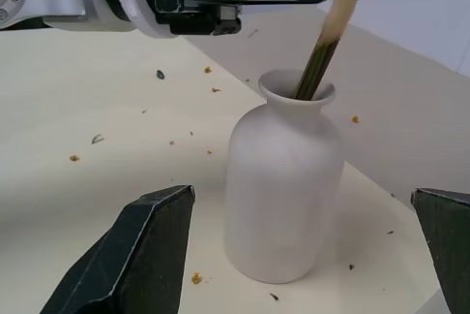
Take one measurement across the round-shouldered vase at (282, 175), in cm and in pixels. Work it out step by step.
True size ≈ 7.5 cm
Opposite edges: (226, 172), (340, 179)
Size in the image = √((340 − 226)² + (179 − 172)²) = 114 px
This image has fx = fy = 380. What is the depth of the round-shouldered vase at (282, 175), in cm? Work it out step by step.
Distance from the camera = focal length × true size ÷ size in the image = 380 × 7.5 ÷ 114 = 25.0 cm
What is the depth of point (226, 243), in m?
0.281
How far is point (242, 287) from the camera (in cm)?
27.4
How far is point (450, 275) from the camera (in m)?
0.086
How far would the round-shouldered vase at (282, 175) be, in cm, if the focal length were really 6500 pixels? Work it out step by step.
Distance from the camera = focal length × true size ÷ size in the image = 6500 × 7.5 ÷ 114 = 427.6 cm
